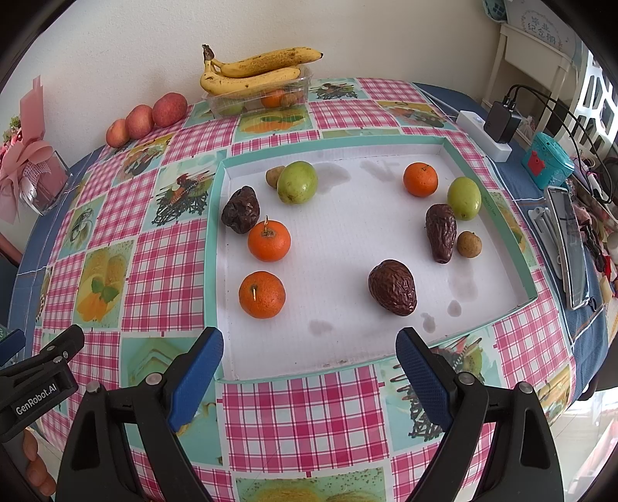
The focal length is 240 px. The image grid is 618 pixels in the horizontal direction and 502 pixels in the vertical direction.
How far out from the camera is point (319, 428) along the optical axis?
145 millimetres

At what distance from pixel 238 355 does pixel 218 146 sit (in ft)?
0.918

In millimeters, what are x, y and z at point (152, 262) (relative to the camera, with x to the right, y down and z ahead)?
(-172, -3, 221)

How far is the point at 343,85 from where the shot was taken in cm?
38.1

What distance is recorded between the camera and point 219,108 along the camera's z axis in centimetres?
30.8

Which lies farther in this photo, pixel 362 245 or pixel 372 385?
pixel 362 245

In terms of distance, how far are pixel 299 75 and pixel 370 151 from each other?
212 mm

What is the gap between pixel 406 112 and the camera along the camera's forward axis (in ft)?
1.045

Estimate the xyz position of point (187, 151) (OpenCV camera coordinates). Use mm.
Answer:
(-184, -175, 299)

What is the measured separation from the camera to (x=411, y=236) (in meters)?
0.211

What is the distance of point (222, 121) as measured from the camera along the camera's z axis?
34.0cm

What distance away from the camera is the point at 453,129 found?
0.289 metres

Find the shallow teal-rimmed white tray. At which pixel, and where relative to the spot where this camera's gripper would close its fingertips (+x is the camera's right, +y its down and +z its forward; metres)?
(211, 270), offset (-0.082, -0.032, 0.057)

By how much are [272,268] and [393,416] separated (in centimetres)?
15.9

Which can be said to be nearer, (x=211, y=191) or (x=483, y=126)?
(x=211, y=191)

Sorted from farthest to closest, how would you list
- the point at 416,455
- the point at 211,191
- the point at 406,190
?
the point at 406,190, the point at 211,191, the point at 416,455

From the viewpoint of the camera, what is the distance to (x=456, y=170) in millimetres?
241

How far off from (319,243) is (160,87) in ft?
1.766
